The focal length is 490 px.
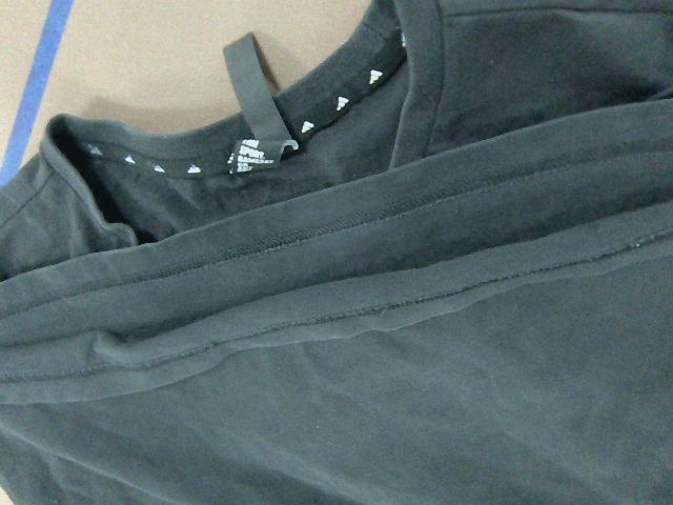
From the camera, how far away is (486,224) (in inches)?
6.94

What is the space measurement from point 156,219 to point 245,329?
7.8cm

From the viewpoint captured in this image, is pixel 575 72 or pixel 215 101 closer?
pixel 575 72

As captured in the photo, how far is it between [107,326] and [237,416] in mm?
74

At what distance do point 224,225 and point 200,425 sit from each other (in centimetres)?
10.3

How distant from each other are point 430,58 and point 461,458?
0.160 metres

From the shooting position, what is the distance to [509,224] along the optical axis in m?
0.175

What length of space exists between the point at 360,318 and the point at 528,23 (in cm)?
12.1

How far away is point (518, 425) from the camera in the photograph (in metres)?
0.191

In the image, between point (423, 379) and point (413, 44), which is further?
point (423, 379)

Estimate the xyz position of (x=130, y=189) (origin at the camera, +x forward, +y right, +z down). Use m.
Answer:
(0.240, -0.102, -0.030)

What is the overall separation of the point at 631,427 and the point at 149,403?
0.211 meters

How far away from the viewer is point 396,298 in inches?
7.11

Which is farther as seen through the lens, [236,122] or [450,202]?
[236,122]

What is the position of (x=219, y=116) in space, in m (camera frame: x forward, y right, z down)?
(0.223, -0.054, -0.062)

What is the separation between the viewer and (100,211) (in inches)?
9.46

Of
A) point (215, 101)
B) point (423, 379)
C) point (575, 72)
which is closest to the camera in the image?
point (575, 72)

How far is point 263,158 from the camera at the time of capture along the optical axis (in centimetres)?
21.3

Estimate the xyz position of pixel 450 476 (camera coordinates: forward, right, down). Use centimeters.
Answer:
(20.6, 4.8, 9.6)

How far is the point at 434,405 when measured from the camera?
20.0 centimetres

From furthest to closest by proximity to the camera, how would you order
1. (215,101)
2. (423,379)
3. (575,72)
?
(215,101)
(423,379)
(575,72)

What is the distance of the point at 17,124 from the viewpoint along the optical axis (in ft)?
0.825

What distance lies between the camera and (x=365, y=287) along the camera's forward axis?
186 mm
